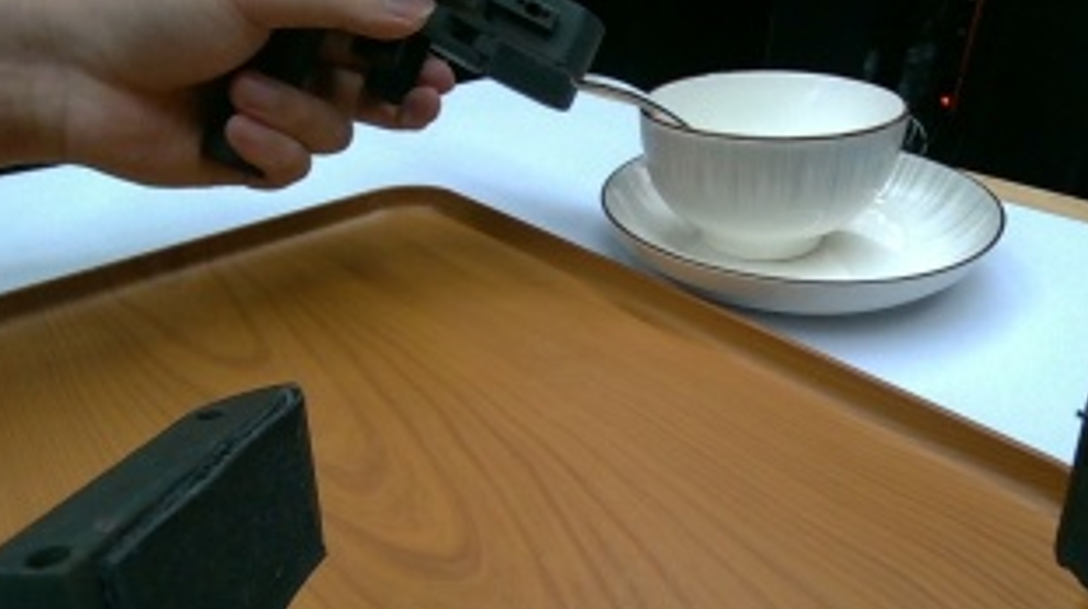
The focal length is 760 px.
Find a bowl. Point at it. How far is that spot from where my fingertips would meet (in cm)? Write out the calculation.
Where the fingertips would meet: pixel (678, 425), depth: about 11.2 cm
Bowl: pixel (771, 169), depth: about 31.3 cm
Forward = object depth - fingertip depth = 31.3 - 11.2 = 20.1 cm
Right of the fingertips: about 5.4 cm
Down from the fingertips: about -9.3 cm
Distance = sqrt(forward^2 + right^2 + down^2) = sqrt(20.1^2 + 5.4^2 + (-9.3)^2) = 22.8 cm
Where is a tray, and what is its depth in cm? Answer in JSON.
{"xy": [687, 582], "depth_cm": 21.4}
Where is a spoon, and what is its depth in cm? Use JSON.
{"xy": [652, 110], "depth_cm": 34.9}
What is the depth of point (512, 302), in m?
0.339
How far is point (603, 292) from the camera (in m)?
0.345
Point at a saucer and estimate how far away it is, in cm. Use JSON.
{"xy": [925, 232], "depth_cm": 37.3}
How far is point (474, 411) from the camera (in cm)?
27.6
